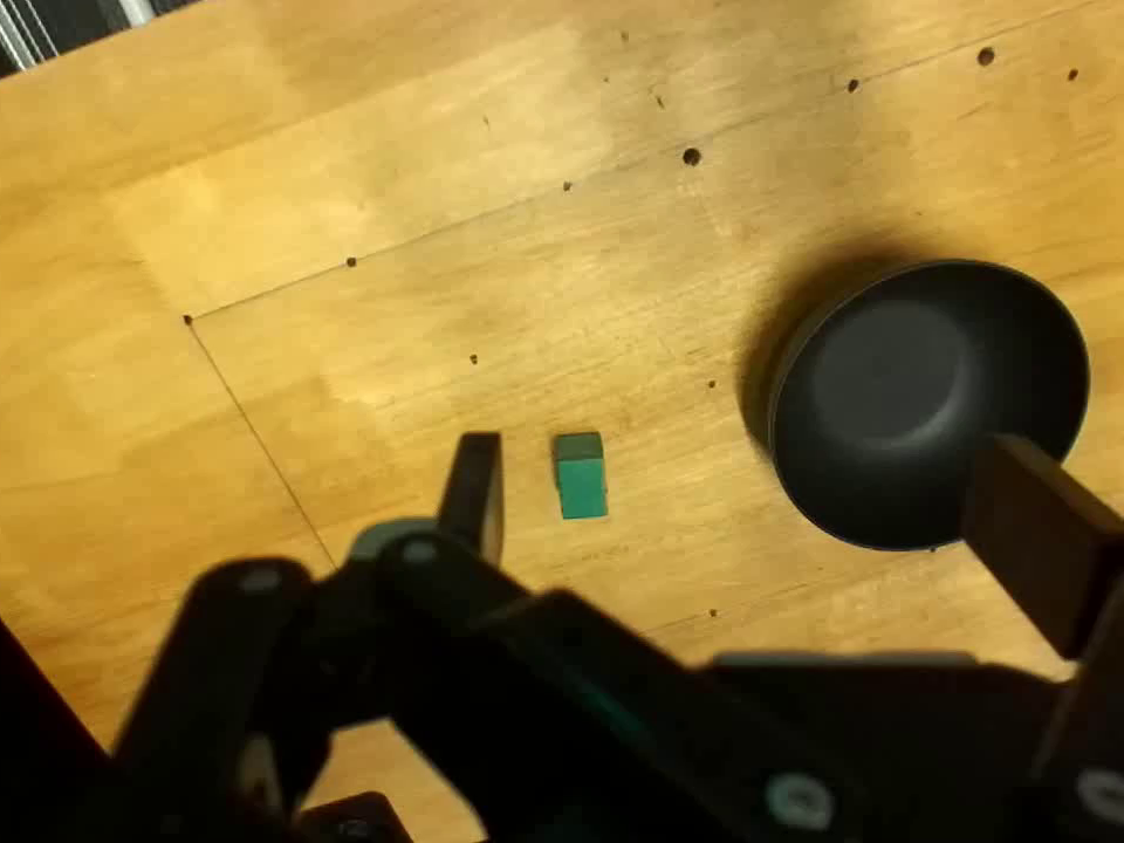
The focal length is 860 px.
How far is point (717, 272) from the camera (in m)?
0.511
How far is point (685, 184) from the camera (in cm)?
48.8
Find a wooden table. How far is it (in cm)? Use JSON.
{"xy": [396, 142], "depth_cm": 47.1}
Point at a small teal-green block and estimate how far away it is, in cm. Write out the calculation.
Position in the image: (582, 478)
Edge pixels: (576, 433), (583, 519)
Size in pixels = sqrt((583 - 576)**2 + (519 - 433)**2) = 86 px
Real size ~ 5.4 cm
Depth = focal length * real size / size in pixels = 860 * 5.4 / 86 = 54.0 cm
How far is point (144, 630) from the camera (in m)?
0.597
